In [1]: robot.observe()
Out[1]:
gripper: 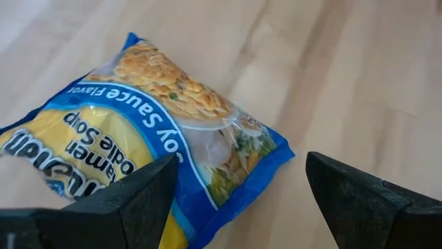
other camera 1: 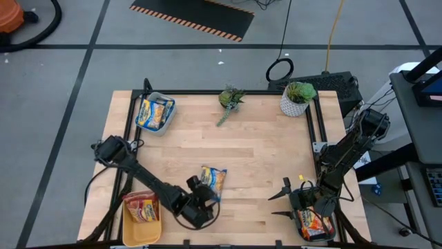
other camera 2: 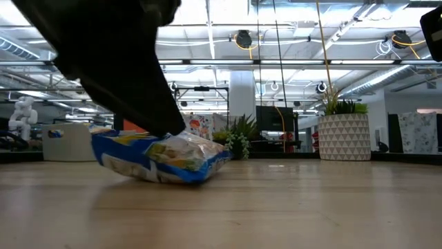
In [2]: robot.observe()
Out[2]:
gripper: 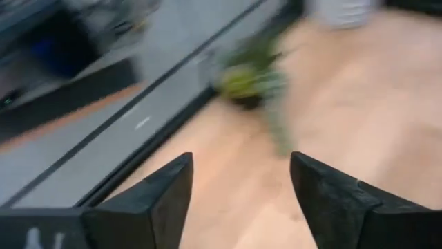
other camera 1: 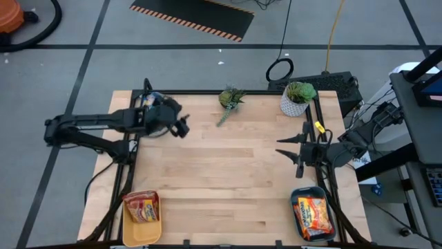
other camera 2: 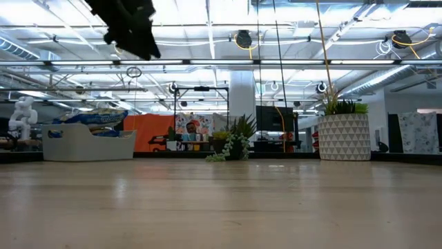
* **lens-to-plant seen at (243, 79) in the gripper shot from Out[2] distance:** 356 mm
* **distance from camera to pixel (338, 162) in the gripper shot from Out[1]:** 93 mm
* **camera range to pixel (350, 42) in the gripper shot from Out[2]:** 469 mm
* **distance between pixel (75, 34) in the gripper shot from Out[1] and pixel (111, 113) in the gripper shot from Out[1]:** 134 mm
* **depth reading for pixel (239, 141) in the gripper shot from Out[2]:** 383 mm
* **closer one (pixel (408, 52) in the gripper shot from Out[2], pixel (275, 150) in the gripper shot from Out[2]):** Pixel (275, 150) in the gripper shot from Out[2]
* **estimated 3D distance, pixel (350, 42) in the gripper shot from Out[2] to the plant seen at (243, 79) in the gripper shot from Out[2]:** 281 mm
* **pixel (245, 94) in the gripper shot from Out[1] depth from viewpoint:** 170 mm
